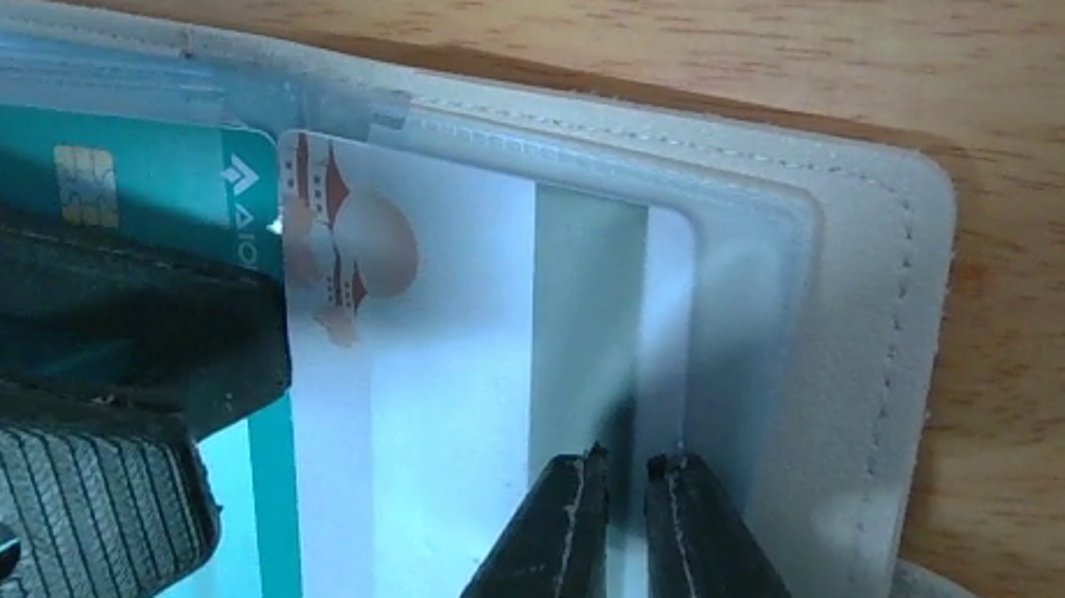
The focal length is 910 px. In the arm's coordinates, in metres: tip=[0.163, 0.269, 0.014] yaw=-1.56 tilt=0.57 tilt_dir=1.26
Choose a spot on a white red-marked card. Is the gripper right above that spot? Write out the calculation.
White red-marked card: at (431, 397)
Spot straight below the gripper: (632, 498)
Error right in the image ~ -0.028 m
Error up in the image ~ 0.003 m
Image right, in the arm's axes = (cos(yaw), sin(yaw)) = (cos(-1.56), sin(-1.56)) = (0.011, -1.000)
Image up, in the arm's axes = (-sin(yaw), cos(yaw)) = (1.000, 0.011)
Move = error right * image right + error up * image up = -0.028 * (0.011, -1.000) + 0.003 * (1.000, 0.011) = (0.003, 0.028) m
New position = tip + move = (0.163, 0.269) + (0.003, 0.028) = (0.166, 0.297) m
Length of the move = sqrt(0.003**2 + 0.028**2) = 0.028 m
Lined up (within 0.02 m)? 0.028 >= 0.02, so no
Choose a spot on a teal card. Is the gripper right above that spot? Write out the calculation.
Teal card: at (49, 177)
Spot straight below the gripper: (632, 498)
Error right in the image ~ -0.080 m
Error up in the image ~ 0.027 m
Image right, in the arm's axes = (cos(yaw), sin(yaw)) = (cos(-1.56), sin(-1.56)) = (0.011, -1.000)
Image up, in the arm's axes = (-sin(yaw), cos(yaw)) = (1.000, 0.011)
Move = error right * image right + error up * image up = -0.080 * (0.011, -1.000) + 0.027 * (1.000, 0.011) = (0.026, 0.080) m
New position = tip + move = (0.163, 0.269) + (0.026, 0.080) = (0.189, 0.349) m
Length of the move = sqrt(0.026**2 + 0.080**2) = 0.084 m
Lined up (within 0.02 m)? 0.084 >= 0.02, so no
